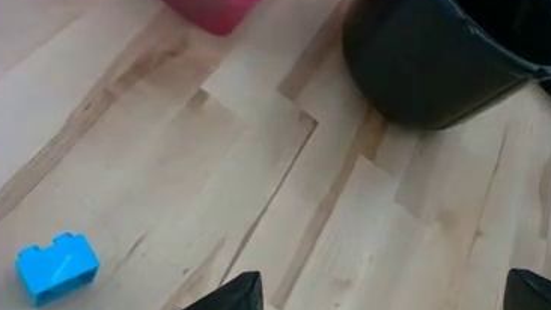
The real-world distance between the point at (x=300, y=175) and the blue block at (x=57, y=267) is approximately 7.1 inches.
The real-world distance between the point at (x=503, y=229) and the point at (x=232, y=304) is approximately 16.7 inches.
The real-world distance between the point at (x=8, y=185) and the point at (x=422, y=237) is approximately 11.5 inches.
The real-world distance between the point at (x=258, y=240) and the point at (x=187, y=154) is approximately 3.0 inches.
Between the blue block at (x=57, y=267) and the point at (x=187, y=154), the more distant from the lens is the point at (x=187, y=154).
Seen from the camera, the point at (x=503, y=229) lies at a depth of 17.3 inches.
